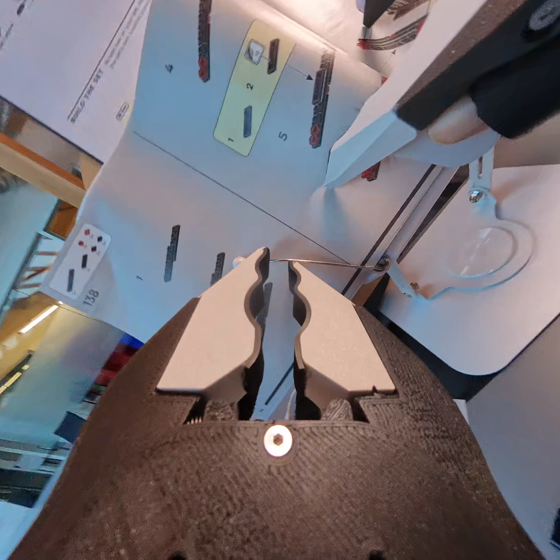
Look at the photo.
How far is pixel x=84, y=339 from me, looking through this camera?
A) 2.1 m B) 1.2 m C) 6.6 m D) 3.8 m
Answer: D
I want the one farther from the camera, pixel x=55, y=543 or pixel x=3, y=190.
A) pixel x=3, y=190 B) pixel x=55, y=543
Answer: A
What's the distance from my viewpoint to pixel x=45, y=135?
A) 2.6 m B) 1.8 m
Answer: A
